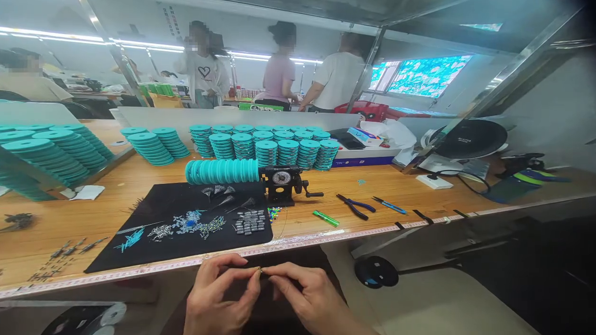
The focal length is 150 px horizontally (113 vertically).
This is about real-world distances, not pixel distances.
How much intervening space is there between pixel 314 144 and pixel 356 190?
27.9cm

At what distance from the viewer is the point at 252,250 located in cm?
33.7

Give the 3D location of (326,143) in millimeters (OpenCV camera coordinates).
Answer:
(112, -128, 605)

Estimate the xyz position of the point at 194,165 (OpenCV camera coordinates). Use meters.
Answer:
(-0.236, -0.005, 0.321)

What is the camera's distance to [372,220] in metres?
0.467

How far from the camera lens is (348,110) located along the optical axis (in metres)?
1.074

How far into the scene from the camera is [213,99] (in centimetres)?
161.2

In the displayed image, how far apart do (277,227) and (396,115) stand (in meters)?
1.475

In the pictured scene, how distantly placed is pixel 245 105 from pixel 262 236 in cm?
116.1

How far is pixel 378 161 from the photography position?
0.782 meters

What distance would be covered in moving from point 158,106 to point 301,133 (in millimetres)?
788

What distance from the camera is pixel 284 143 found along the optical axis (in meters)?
0.564

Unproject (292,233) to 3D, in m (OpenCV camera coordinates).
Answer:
(-0.016, 0.229, 0.391)

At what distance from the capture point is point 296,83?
2873 mm

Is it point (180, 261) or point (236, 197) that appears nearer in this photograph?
point (180, 261)

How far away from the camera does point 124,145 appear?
64.6cm

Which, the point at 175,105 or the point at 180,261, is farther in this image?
the point at 175,105

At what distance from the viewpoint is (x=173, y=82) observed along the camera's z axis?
1856 mm

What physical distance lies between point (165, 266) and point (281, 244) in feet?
0.795

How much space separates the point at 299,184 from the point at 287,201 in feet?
0.324

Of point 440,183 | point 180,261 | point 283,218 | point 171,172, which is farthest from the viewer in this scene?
point 440,183

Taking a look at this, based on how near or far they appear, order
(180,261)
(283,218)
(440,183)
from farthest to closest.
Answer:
(440,183), (283,218), (180,261)
